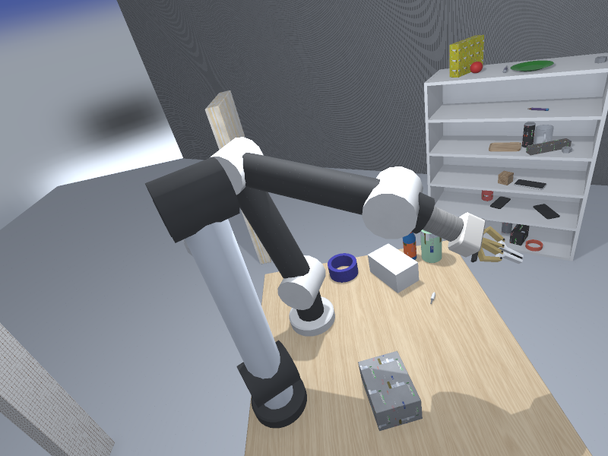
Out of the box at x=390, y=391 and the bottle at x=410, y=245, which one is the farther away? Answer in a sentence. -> The bottle lies farther out.
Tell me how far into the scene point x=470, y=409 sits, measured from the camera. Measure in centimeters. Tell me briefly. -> About 79.3 cm.
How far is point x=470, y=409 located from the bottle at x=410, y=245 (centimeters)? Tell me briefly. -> About 54.0 cm, straight-line.
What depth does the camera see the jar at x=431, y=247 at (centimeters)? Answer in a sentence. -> The jar at x=431, y=247 sits about 117.2 cm away.
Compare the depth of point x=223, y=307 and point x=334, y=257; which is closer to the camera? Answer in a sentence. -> It's point x=223, y=307.
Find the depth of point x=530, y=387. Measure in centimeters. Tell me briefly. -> Roughly 80.3 cm.
